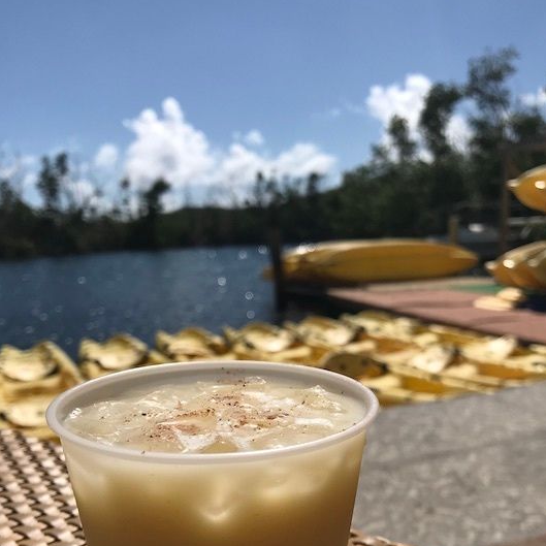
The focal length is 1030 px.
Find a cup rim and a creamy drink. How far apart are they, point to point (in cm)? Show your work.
Cup rim: pixel (206, 370), depth ≈ 28.6 cm
Creamy drink: pixel (218, 542), depth ≈ 26.9 cm
Difference in the image plane ≈ 4.5 cm
Depth difference = 28.6 − 26.9 = 1.7 cm
Distance = √(difference in the image plane² + depth difference²) = √(4.5² + 1.7²) = 4.8 cm
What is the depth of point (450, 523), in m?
0.348
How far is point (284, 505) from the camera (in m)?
0.269
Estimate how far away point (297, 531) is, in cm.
27.0
